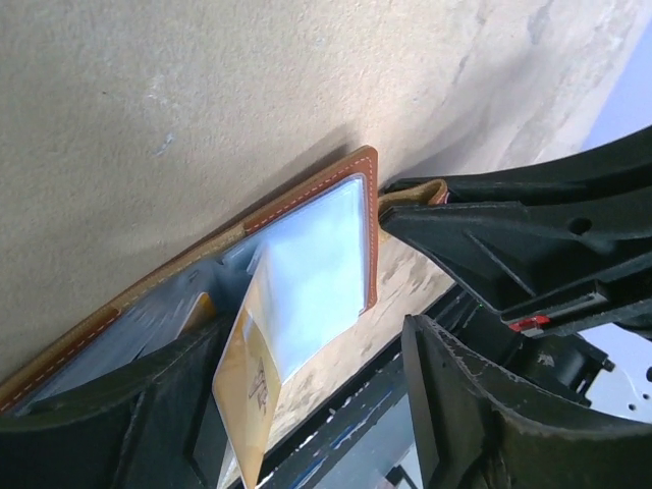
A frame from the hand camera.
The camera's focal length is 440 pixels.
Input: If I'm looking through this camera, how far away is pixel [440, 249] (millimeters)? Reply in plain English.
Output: The depth of pixel [440, 249] is 207 mm.
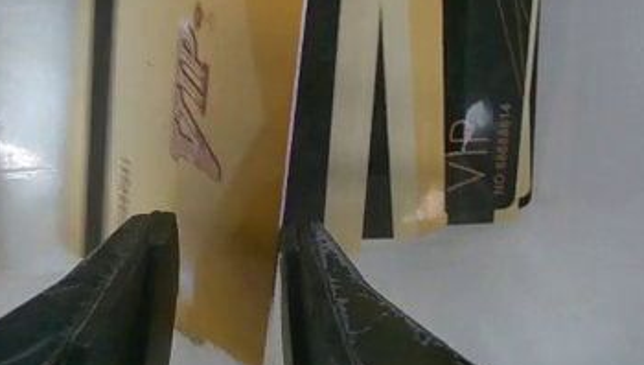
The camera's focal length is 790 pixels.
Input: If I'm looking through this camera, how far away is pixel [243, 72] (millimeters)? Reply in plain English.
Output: The depth of pixel [243, 72] is 137 mm.
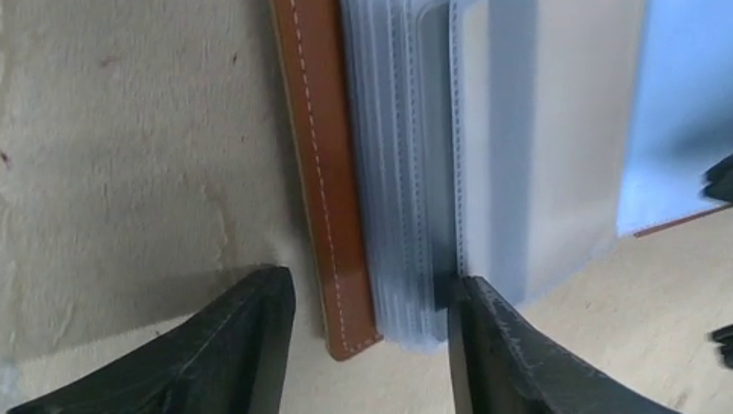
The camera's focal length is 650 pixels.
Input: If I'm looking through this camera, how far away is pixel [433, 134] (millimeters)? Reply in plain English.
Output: The depth of pixel [433, 134] is 125 mm.
